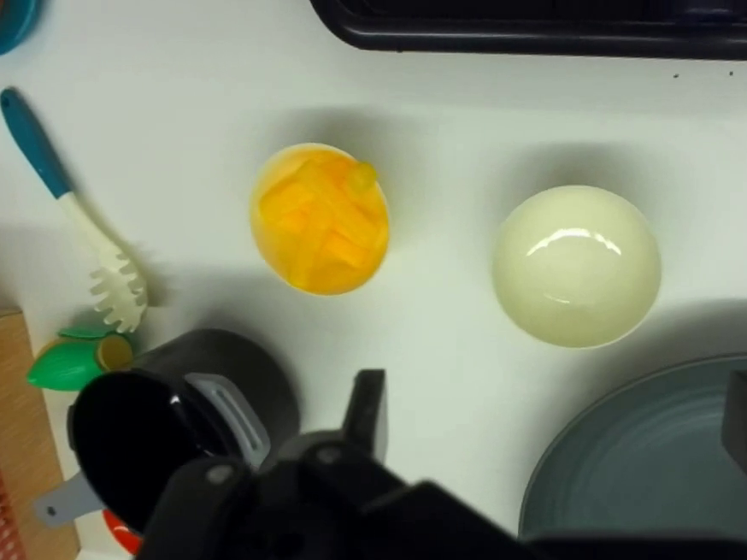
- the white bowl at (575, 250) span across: 8.7 cm
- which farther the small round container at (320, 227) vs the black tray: The small round container
